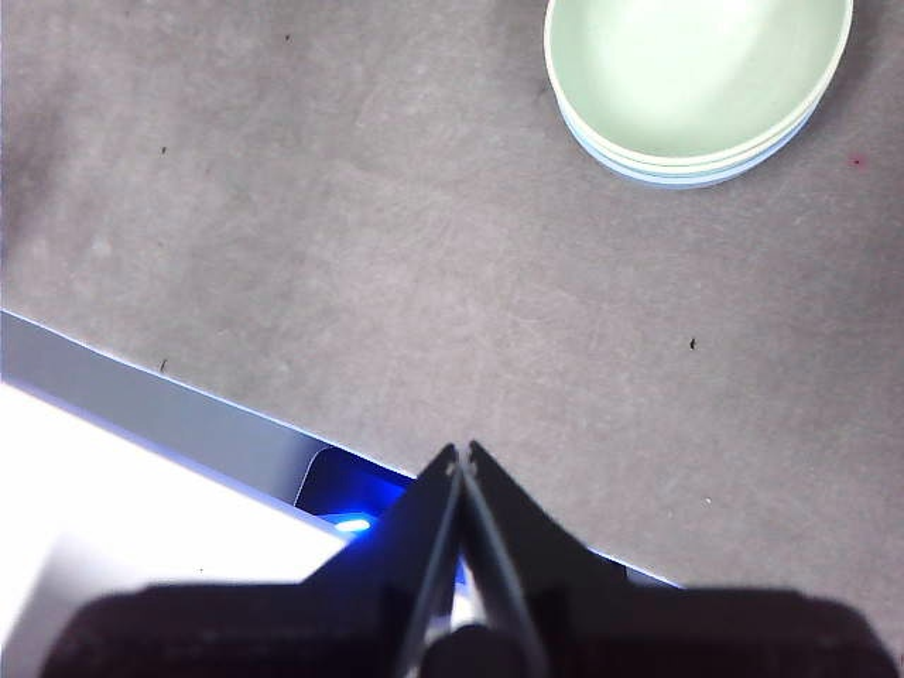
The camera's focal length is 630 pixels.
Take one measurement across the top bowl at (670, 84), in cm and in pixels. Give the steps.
True span ≈ 12.4 cm
Edges: (551, 83), (828, 83)
Span in pixels = 828 − 551 = 277 px
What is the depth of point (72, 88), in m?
0.495
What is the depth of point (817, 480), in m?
0.336
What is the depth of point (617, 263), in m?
0.376
